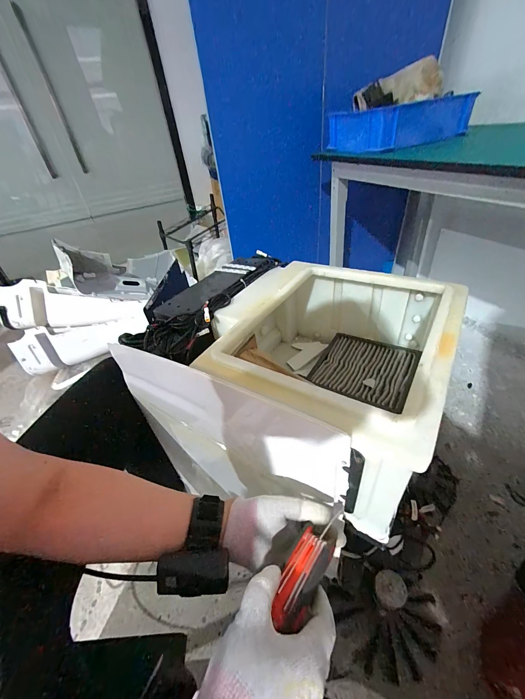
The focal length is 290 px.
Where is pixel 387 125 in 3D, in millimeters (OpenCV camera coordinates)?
(343, -616, 784)

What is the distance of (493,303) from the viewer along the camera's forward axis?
1232mm

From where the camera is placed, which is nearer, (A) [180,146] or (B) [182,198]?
(A) [180,146]

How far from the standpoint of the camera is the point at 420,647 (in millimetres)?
584

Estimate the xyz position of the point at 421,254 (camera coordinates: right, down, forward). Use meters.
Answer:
(0.727, -0.438, 1.307)

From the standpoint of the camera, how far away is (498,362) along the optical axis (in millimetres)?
1173

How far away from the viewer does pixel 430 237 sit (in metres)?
1.252

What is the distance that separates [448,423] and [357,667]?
0.725m

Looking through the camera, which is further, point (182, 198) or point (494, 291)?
point (182, 198)

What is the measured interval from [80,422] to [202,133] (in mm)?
2009

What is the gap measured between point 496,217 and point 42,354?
185.1 cm

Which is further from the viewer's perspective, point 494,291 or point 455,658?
point 494,291

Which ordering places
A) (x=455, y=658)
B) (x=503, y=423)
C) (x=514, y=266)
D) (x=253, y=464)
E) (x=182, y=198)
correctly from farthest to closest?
(x=182, y=198) → (x=514, y=266) → (x=503, y=423) → (x=455, y=658) → (x=253, y=464)

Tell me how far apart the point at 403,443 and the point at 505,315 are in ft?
4.294

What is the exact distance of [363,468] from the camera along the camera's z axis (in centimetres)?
30.4

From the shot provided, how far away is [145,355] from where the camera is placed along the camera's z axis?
1.404ft

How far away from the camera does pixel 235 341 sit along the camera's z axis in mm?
449

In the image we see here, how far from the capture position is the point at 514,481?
813 millimetres

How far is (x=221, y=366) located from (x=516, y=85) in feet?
4.437

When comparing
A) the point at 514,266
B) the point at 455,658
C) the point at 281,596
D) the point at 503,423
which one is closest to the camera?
the point at 281,596

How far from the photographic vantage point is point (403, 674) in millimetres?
566

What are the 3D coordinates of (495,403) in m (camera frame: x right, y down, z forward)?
(0.849, 0.198, 1.037)

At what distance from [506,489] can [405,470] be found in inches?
31.50
